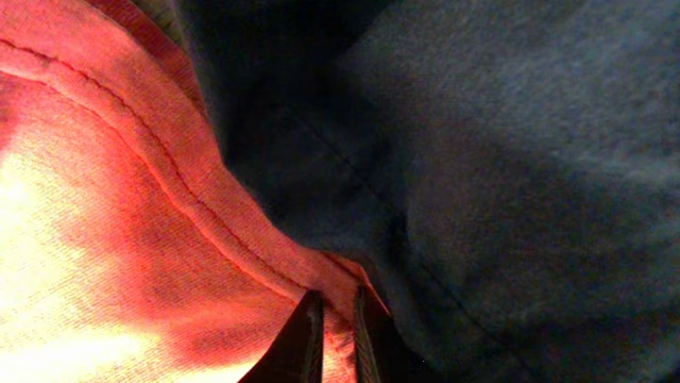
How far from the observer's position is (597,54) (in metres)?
0.035

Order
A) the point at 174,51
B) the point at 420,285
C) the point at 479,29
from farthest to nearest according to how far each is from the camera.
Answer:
1. the point at 174,51
2. the point at 420,285
3. the point at 479,29

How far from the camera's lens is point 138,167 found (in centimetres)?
8.9

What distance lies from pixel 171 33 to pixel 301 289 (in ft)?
0.232

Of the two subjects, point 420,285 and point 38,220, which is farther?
point 38,220

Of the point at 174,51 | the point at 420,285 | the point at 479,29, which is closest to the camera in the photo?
the point at 479,29

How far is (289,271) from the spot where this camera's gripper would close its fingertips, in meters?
0.019

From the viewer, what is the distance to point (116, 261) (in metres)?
0.089

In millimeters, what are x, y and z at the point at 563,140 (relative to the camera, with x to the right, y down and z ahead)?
(25, -5, 38)

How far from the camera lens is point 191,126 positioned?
0.086 meters

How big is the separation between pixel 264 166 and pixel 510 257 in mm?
46

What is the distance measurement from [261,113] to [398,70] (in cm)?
2.9

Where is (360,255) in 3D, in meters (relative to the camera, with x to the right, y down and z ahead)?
(0.004, 0.012, 0.065)

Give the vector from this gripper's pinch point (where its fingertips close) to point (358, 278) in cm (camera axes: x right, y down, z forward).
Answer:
(0.6, -1.2, -0.6)

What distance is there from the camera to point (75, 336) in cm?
9.3

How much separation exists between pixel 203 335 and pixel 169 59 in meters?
0.073

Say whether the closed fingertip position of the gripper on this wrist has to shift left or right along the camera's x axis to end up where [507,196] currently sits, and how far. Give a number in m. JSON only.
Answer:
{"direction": "right", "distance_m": 0.022}

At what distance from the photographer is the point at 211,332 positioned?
0.096m

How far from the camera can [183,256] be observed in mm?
91

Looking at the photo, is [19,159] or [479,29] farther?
[19,159]

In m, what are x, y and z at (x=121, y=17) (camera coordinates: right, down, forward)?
(-0.051, -0.041, 0.081)

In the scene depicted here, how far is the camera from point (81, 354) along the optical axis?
0.096 meters

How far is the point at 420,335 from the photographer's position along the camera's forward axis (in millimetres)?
60

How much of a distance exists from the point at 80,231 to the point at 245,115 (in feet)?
0.191

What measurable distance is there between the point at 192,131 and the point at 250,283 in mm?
42
